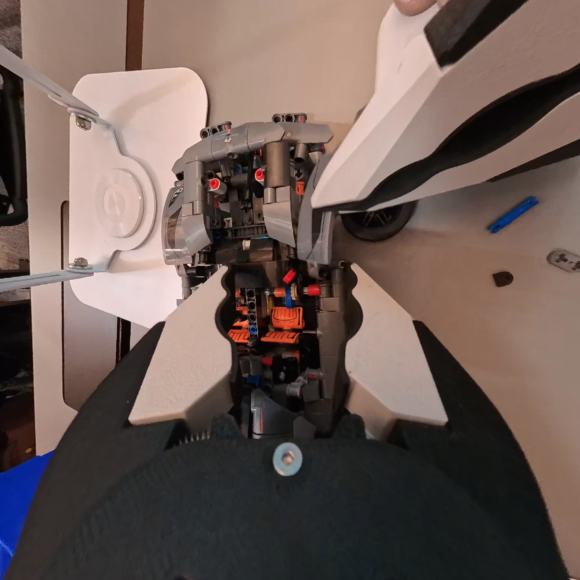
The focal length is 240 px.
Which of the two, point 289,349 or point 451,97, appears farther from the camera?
point 289,349

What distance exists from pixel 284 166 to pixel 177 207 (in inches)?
3.09

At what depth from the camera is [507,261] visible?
0.460 ft

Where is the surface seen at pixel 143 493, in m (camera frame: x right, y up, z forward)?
(-0.027, -0.037, 0.045)

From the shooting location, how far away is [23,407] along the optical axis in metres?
1.48

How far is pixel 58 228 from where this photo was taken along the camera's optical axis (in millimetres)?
278

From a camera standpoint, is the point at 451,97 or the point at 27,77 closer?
the point at 451,97

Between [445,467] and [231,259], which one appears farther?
[231,259]

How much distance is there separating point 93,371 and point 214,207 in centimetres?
27.0

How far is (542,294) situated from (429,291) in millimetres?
56

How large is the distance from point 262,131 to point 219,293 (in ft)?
0.30

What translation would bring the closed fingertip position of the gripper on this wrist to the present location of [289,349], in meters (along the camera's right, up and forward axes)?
(0.000, -0.053, 0.003)

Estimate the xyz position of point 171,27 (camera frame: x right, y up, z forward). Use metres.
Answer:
(-0.097, 0.213, 0.198)

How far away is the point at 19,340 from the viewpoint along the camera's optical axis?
128.7 centimetres

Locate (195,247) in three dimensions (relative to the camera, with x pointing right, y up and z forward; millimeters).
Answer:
(-60, 27, 154)

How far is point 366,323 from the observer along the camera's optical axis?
0.09m

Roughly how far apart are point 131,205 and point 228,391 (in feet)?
0.73

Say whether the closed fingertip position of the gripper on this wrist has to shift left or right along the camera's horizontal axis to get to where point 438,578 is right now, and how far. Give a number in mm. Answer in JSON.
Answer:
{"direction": "right", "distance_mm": 22}

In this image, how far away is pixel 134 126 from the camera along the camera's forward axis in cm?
21.8

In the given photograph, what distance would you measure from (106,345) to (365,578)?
32.2cm

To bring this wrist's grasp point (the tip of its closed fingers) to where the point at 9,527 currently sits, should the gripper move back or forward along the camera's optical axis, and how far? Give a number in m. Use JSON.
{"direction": "forward", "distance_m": 0.040}

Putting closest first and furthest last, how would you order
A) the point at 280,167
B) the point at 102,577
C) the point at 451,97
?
the point at 102,577 < the point at 451,97 < the point at 280,167

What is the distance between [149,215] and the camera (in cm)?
21.9

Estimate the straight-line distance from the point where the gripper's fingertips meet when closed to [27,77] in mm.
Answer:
218

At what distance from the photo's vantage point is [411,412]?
0.201 ft

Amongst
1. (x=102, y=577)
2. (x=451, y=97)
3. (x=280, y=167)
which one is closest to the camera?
(x=102, y=577)

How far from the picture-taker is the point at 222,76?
0.19m
